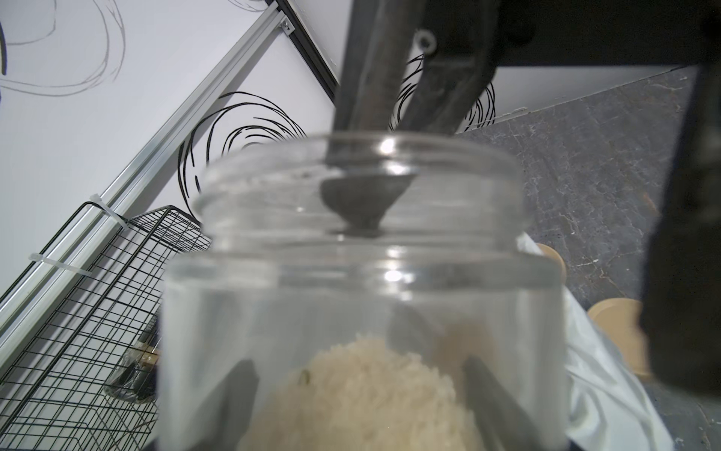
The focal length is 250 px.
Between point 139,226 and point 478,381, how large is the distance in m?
0.409

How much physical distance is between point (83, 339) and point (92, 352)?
0.73 inches

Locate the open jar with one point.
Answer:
(358, 273)

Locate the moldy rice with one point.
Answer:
(366, 390)

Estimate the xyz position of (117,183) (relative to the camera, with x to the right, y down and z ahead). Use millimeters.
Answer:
(-304, -53, 317)

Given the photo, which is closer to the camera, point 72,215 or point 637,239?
point 72,215

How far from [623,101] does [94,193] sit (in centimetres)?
84.1

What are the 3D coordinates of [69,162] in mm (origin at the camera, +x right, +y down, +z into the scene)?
(-357, -76, 309)

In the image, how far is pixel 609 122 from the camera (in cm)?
44.2

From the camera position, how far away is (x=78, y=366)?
11.24 inches

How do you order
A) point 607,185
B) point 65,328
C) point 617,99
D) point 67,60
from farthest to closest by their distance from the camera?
point 617,99 → point 607,185 → point 67,60 → point 65,328

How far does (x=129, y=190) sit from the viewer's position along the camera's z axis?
0.330 meters

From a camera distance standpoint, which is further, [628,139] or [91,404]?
[628,139]

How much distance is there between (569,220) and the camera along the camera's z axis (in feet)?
1.305

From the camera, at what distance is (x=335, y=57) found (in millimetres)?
628

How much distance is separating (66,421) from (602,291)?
661 mm

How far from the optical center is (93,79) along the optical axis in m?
0.331

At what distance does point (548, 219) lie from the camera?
1.369ft

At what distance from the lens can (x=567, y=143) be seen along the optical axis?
46.5 centimetres
